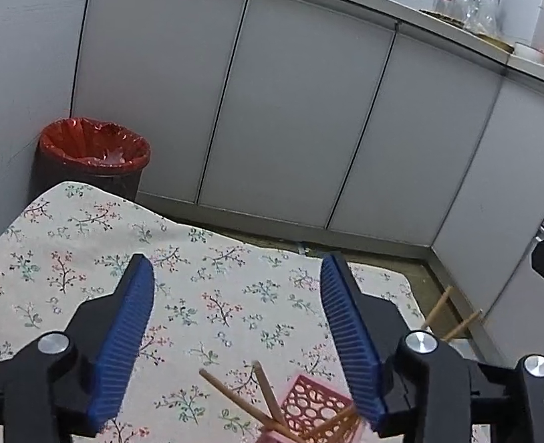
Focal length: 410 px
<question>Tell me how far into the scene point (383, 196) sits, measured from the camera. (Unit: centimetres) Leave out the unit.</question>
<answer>125.0</answer>
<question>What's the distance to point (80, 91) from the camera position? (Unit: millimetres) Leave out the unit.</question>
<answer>973</answer>
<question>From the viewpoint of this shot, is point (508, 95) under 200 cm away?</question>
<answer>Yes</answer>
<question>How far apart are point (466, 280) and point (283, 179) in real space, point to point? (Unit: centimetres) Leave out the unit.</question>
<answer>65.1</answer>
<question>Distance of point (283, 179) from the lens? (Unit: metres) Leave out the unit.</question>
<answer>1.178</answer>
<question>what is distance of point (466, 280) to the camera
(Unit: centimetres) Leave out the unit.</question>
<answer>116.9</answer>
